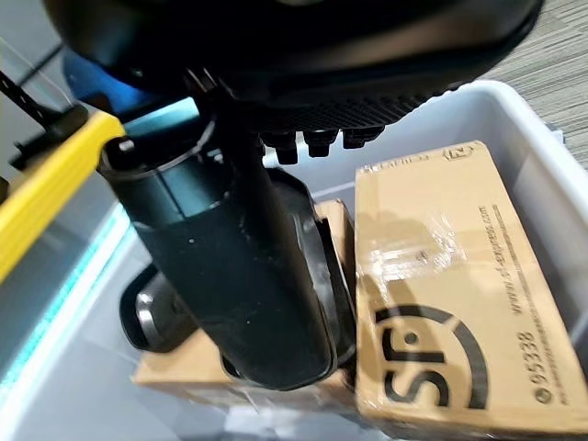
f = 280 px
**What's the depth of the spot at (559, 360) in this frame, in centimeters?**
13 centimeters

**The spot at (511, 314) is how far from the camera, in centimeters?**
15 centimeters

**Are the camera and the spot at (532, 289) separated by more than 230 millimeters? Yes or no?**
No

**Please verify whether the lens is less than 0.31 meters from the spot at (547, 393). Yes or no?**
Yes

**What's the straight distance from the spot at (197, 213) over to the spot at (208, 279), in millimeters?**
17 millimeters

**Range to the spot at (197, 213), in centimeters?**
6 centimeters

